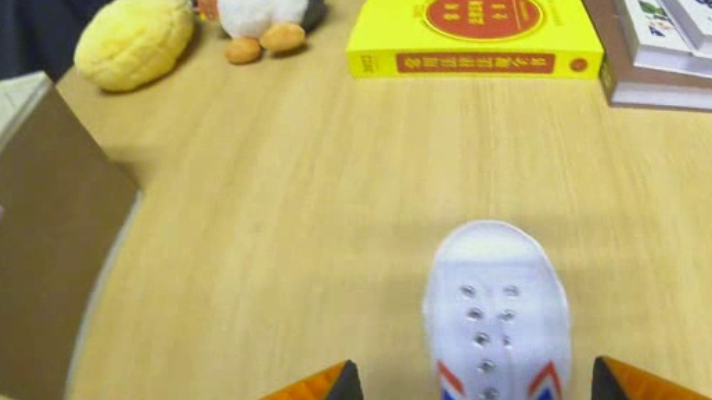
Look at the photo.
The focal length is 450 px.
Prompt: Let me know the depth of the yellow plush fruit at 133,38.
[a] 874 mm [b] 477 mm
Response: [b] 477 mm

Prompt: What's the distance between pixel 563,176 and the yellow plush fruit at 133,38?
[a] 730 mm [b] 509 mm [c] 1046 mm
Response: [b] 509 mm

Prompt: Tell me how far into the scene the small white shoe at 495,366 sits, measured from the camera.
[a] 305 mm [b] 143 mm [c] 444 mm [d] 209 mm
Response: [d] 209 mm

Prompt: What's the length of the vector from the small white shoe at 495,366 to the wooden table at 290,226?
[a] 349 mm [b] 205 mm [c] 121 mm [d] 593 mm
Response: [b] 205 mm

Prompt: Estimate depth: pixel 572,190.
[a] 1236 mm [b] 326 mm [c] 635 mm
Response: [b] 326 mm

Prompt: Which is nearer in depth, the flat yellow book at 474,29 or the wooden table at 290,226?
[a] the wooden table [b] the flat yellow book
Response: [a] the wooden table

